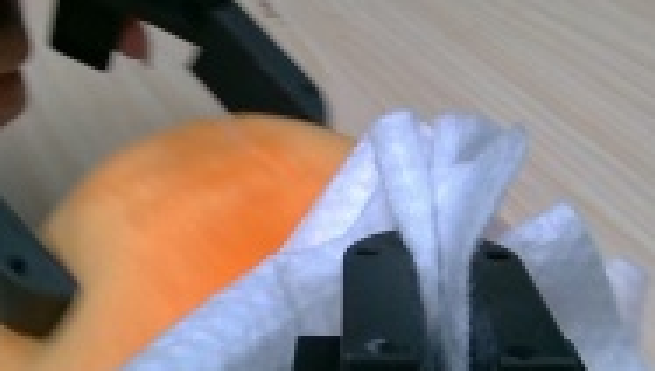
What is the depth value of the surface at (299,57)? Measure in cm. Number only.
34.8
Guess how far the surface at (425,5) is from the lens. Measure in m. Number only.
0.376
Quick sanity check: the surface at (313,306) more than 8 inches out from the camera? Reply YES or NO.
NO.
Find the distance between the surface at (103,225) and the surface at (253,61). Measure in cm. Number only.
6.9
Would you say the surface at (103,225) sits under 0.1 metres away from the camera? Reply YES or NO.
NO.
